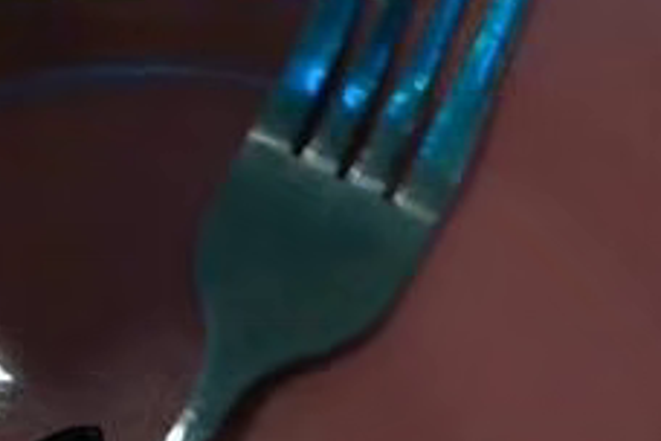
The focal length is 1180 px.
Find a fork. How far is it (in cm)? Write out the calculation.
Pixel: (340, 190)
Endpoints: (196, 265), (347, 346)
Size in the image = sqrt((347 - 196)**2 + (346 - 265)**2) = 171 px
Physical size ~ 1.8 cm
Depth = focal length * physical size / size in the image = 1180 * 1.8 / 171 = 12.4 cm
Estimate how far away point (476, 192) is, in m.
0.132
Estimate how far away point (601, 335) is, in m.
0.127
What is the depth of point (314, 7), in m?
0.133
